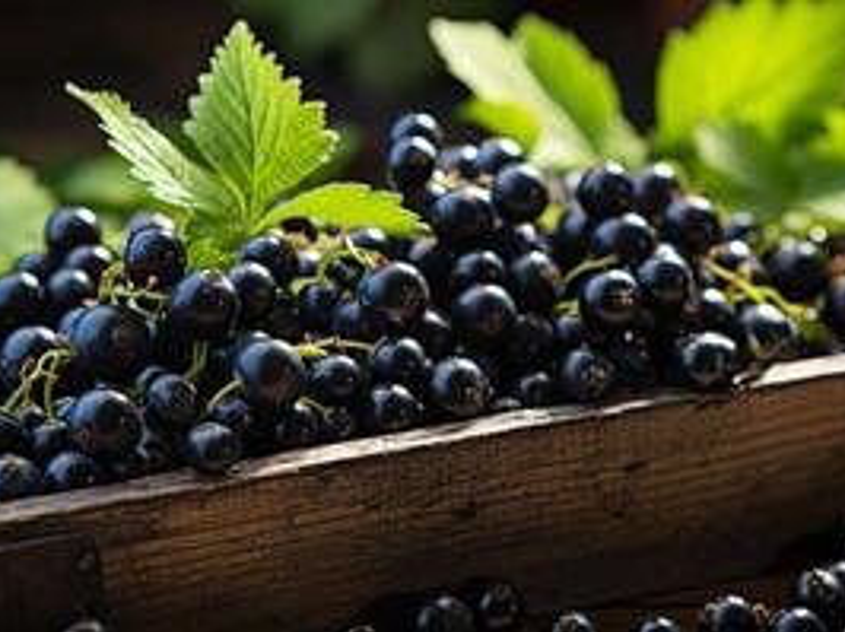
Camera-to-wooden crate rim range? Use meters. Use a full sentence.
The wooden crate rim is at a depth of 0.778 meters.

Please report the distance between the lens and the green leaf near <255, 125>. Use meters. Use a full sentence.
From the lens, the green leaf near <255, 125> is about 0.796 meters away.

